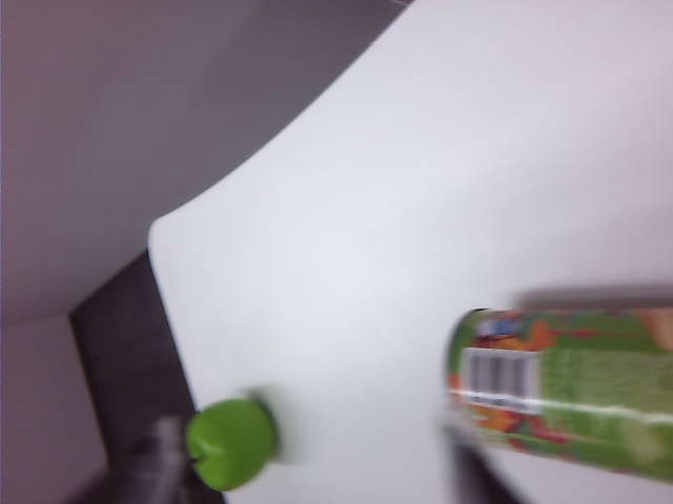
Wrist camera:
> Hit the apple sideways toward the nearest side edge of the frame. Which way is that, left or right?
left
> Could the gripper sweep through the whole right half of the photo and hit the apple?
no
